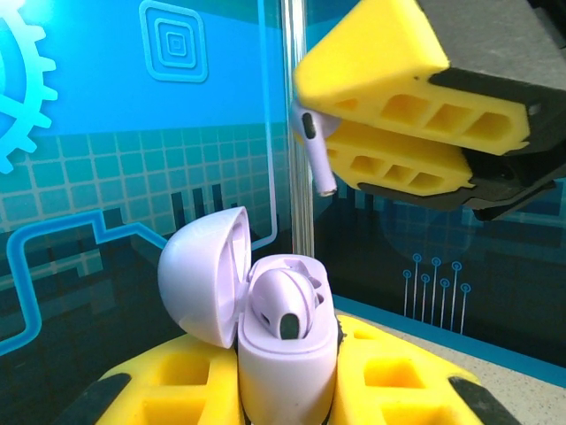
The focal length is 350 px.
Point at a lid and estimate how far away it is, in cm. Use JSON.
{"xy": [203, 269], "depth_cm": 6.1}
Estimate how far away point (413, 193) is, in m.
0.13
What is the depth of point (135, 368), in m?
0.06
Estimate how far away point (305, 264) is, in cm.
8.7
